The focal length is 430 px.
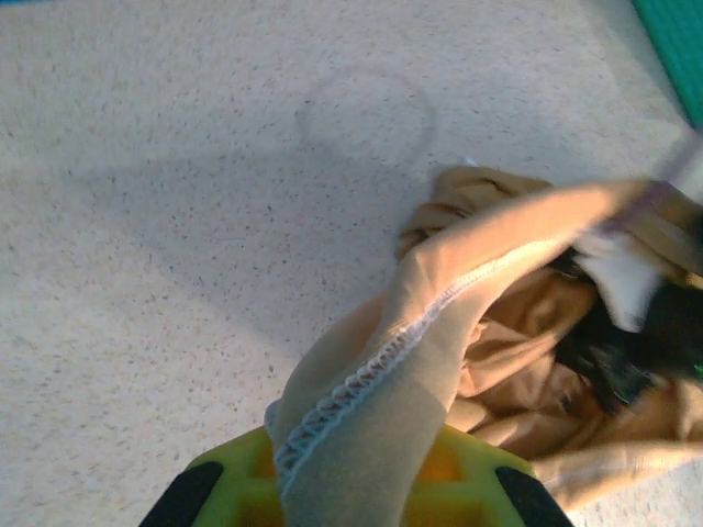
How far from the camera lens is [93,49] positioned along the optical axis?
15.87 inches

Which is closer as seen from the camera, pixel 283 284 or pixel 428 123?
pixel 283 284

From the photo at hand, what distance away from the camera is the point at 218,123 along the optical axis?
1.320 ft

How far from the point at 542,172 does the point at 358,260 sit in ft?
0.72

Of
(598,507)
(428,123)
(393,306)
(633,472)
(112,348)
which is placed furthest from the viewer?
(428,123)

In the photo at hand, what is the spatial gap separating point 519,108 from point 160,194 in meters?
0.38

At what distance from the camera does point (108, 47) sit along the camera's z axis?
40.6cm

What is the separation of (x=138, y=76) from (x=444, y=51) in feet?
1.04

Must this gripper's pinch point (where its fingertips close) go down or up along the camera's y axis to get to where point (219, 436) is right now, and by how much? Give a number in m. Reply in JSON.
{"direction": "down", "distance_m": 0.101}

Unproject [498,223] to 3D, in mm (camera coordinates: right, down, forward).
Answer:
(52, -14, 151)

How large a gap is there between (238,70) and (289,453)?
428mm

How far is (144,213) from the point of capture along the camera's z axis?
36.8cm

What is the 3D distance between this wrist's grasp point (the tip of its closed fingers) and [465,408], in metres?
0.24

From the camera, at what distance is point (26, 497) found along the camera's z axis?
0.988ft

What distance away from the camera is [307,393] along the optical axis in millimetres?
82

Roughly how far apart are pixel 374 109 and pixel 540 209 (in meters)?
0.30

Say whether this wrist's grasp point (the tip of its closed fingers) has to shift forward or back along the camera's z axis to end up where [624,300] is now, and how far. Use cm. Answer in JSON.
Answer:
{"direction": "forward", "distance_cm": 15.0}

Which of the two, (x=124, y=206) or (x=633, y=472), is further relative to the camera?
(x=124, y=206)

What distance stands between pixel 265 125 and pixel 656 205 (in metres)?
0.33

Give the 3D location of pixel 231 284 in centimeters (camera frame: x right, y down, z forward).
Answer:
(-10.2, 1.9, 36.3)

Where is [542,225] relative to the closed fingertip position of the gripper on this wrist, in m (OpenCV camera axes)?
(0.074, -0.049, 0.075)

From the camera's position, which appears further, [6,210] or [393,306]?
[6,210]

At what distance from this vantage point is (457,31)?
0.48 metres

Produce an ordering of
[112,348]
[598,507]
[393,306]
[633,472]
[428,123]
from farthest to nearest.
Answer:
1. [428,123]
2. [598,507]
3. [112,348]
4. [633,472]
5. [393,306]

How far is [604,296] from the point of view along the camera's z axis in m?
0.25

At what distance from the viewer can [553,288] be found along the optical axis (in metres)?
0.29

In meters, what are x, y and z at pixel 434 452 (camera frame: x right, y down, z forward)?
(0.014, 0.031, 0.070)
